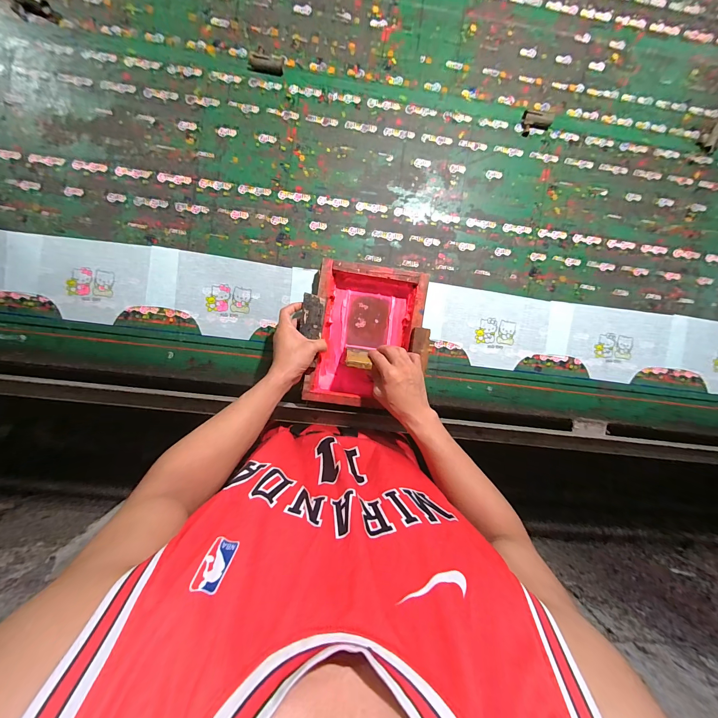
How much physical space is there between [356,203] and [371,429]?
462 millimetres

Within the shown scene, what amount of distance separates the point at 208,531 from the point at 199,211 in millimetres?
579

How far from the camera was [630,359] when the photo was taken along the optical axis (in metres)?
0.647

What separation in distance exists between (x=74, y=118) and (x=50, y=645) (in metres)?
0.822

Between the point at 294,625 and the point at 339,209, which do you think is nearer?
the point at 294,625

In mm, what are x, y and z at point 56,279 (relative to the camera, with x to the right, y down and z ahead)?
(-565, -148, 570)

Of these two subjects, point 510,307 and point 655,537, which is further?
point 655,537

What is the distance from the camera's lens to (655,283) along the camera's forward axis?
2.123 feet

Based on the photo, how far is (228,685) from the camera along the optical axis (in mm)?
157

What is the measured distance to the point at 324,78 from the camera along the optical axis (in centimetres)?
60.0

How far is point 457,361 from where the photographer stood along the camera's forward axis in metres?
0.627

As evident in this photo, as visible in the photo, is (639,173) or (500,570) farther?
(639,173)

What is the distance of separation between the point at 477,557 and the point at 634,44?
1.026m

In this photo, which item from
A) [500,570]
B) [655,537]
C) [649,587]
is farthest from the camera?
[655,537]

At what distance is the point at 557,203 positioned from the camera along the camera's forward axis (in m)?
0.632

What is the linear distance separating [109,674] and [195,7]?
0.957m

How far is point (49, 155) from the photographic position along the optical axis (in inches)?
22.66

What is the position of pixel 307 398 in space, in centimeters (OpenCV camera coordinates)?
(-9.6, 7.3, 57.1)

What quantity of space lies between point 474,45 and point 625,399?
2.610 ft

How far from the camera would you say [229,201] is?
0.594 meters

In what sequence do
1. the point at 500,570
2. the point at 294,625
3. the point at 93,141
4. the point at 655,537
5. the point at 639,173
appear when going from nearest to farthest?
the point at 294,625 → the point at 500,570 → the point at 93,141 → the point at 639,173 → the point at 655,537

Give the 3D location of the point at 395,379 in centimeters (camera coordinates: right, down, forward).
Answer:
(5.9, 3.3, 49.1)

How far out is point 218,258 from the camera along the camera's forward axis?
0.596 metres
